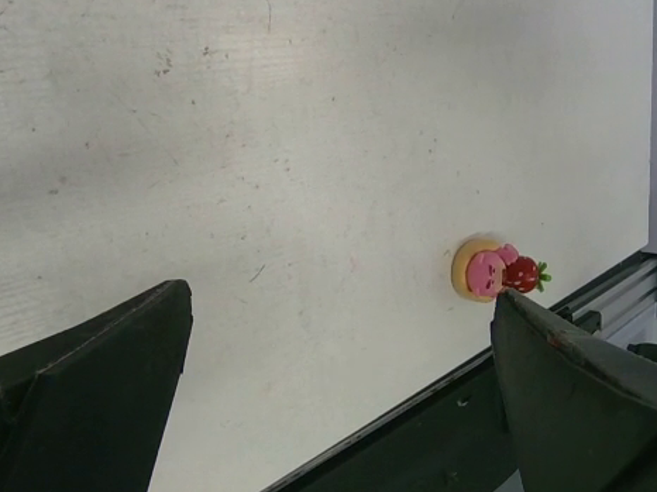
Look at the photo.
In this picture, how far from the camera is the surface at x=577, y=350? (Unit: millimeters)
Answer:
Approximately 96 millimeters.
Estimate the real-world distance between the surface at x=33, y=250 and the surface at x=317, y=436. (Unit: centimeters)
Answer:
Around 22.3 centimeters, point to point.
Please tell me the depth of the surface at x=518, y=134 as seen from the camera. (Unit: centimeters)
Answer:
49.3 centimeters.
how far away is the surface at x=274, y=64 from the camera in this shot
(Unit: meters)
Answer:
0.324 meters or so.
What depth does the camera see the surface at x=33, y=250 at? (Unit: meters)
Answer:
I'd estimate 0.259 meters.
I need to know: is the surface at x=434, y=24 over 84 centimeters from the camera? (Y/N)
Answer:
N
